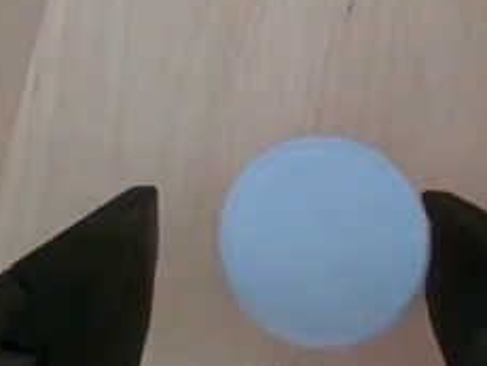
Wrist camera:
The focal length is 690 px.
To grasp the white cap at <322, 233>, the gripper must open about 2.6 centimetres.
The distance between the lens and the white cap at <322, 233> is 8.5 centimetres.
